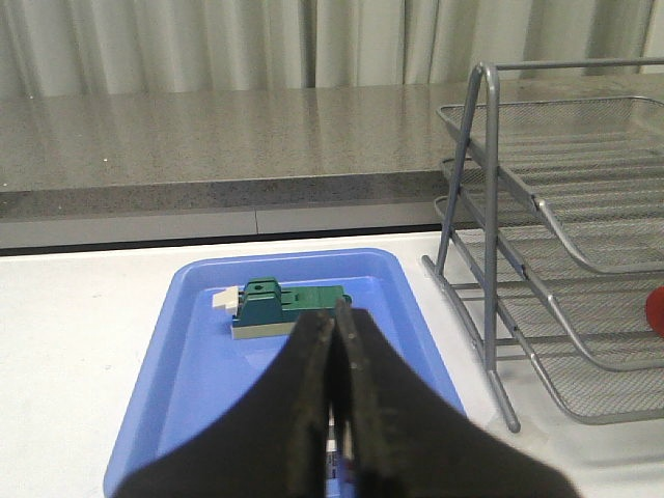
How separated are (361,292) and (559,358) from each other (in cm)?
21.7

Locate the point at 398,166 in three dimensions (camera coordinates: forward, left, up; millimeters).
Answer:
(707, -92, 83)

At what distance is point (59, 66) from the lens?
116.3cm

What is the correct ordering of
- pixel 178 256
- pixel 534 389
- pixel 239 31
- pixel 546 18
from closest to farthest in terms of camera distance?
1. pixel 534 389
2. pixel 178 256
3. pixel 239 31
4. pixel 546 18

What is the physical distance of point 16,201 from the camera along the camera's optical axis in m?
0.67

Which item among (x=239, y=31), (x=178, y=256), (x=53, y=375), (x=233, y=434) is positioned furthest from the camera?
(x=239, y=31)

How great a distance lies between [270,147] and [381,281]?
316 millimetres

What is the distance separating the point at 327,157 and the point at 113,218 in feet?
1.01

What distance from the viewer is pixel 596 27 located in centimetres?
119.0

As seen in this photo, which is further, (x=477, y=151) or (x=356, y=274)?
(x=356, y=274)

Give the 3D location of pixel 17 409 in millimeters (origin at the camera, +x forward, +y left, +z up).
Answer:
(450, 278, -161)

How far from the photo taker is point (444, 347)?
20.02 inches

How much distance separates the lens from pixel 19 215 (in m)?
0.68

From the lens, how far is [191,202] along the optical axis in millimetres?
689

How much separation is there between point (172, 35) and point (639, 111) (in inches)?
35.75

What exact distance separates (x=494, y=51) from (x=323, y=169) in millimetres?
733

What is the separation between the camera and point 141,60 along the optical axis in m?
1.18

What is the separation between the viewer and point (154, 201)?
0.68 metres

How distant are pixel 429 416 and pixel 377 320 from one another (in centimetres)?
47.8

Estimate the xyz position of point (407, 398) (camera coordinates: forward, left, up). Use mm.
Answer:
(78, -11, -26)

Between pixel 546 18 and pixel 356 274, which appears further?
pixel 546 18

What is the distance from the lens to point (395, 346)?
19.83 inches

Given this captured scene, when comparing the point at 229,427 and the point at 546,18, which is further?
the point at 546,18
